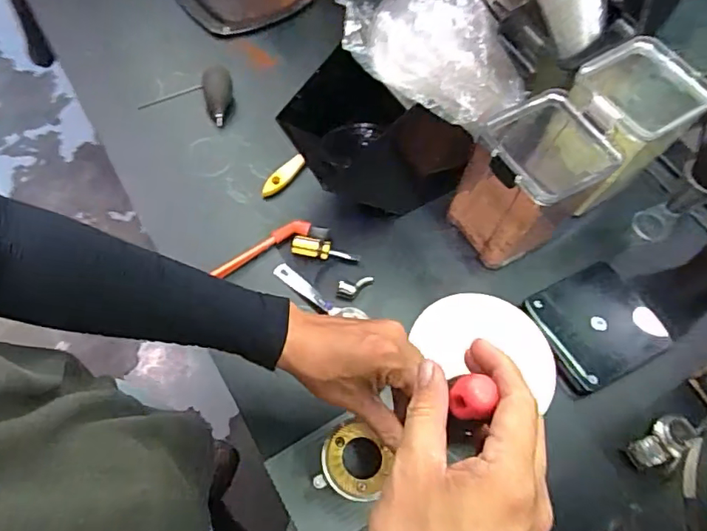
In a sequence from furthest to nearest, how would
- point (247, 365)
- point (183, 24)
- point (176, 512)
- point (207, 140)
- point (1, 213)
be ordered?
point (183, 24)
point (207, 140)
point (247, 365)
point (176, 512)
point (1, 213)

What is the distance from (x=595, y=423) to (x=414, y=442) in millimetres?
405

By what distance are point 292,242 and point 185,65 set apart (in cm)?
34.7

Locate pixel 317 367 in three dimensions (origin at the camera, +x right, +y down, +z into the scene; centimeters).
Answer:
(-3.0, 8.0, 41.1)

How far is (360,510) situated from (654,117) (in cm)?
55.9

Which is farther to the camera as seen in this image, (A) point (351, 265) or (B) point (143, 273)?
(A) point (351, 265)

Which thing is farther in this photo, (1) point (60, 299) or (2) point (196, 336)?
(2) point (196, 336)

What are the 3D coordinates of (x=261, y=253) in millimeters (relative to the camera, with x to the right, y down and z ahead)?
(-112, -14, 621)

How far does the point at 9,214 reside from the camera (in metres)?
0.36

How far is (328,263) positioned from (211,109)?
275 millimetres

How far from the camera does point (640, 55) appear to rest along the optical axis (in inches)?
24.51

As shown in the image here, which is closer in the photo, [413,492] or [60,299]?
[413,492]

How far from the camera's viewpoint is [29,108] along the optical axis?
1.83m

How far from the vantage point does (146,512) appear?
34.7 centimetres

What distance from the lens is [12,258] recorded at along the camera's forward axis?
0.36 m

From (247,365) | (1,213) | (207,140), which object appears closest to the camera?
(1,213)

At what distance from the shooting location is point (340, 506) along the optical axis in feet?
1.68

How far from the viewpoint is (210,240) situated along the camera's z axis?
2.082 feet

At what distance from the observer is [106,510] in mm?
298

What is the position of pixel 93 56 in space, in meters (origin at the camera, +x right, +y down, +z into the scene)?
(-0.397, -0.317, 0.770)

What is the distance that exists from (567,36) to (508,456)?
43.4cm

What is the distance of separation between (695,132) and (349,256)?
1.500 feet

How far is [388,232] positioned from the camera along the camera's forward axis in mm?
656
